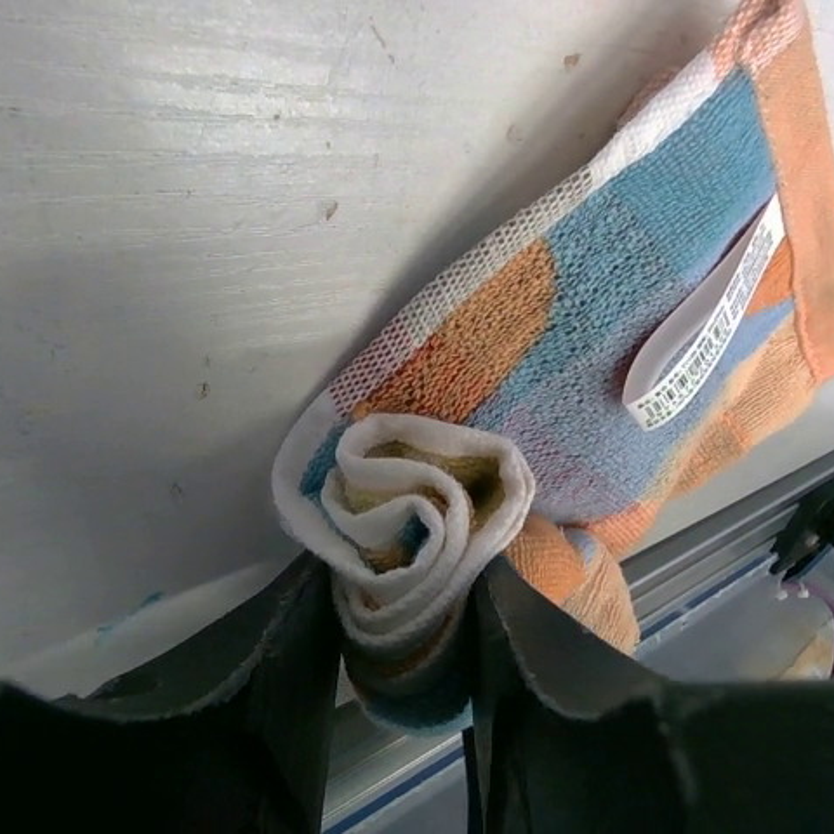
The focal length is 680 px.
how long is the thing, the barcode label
About 5.1 cm.
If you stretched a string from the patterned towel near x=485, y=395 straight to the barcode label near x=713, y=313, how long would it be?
About 4.9 cm.
